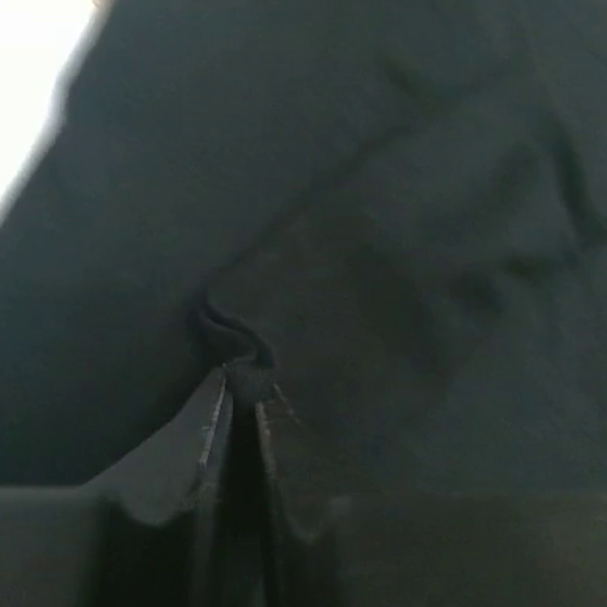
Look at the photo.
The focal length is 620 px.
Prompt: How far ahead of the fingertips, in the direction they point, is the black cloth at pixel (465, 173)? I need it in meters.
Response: 0.070 meters

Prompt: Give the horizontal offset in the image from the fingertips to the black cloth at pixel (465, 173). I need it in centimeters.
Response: right by 6.7 centimeters

